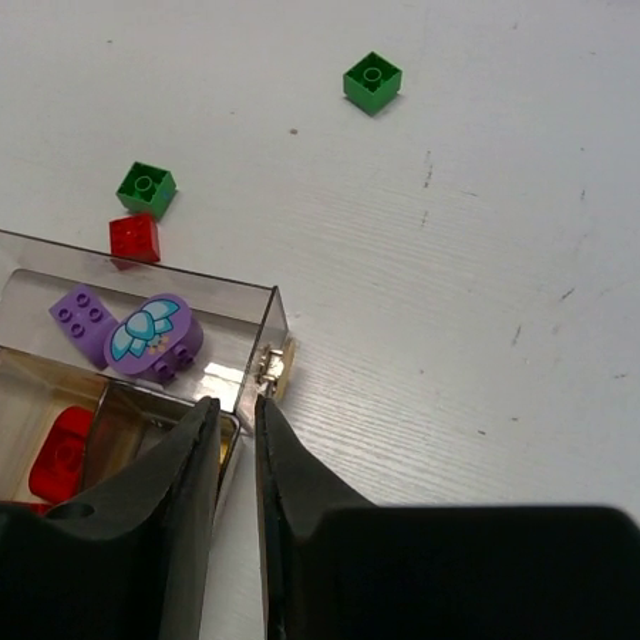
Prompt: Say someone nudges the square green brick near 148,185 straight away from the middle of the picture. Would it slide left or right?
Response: left

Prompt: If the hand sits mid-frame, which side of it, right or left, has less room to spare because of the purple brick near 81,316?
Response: left

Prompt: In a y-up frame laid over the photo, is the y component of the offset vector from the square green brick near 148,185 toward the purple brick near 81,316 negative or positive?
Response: negative

